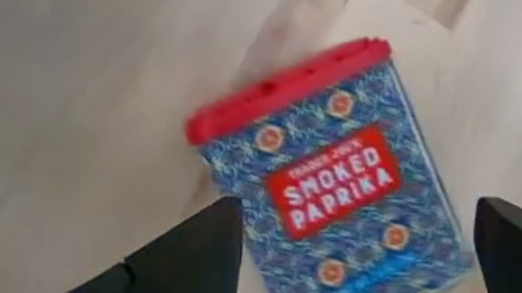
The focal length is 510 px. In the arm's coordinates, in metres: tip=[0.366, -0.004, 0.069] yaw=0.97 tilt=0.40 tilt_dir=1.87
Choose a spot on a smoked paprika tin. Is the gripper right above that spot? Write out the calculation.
Smoked paprika tin: pixel (333, 213)
Where the gripper would land: (317, 190)
Offset right in the image ≈ 0.005 m
Offset up in the image ≈ -0.007 m
Image right, in the arm's axes = (cos(yaw), sin(yaw)) = (cos(0.97), sin(0.97)) = (0.565, 0.825)
Image up, in the arm's axes = (-sin(yaw), cos(yaw)) = (-0.825, 0.565)
Move = offset right · image right + offset up · image up = 0.005 · (0.565, 0.825) + (-0.007) · (-0.825, 0.565) = (0.009, 0.000) m
Target = tip + move = (0.366, -0.004) + (0.009, 0.000) = (0.375, -0.004) m
Length of the move = √(0.009² + 0.000²) = 0.009 m
Lined up (within 0.02 m)? 0.009 < 0.02, so yes
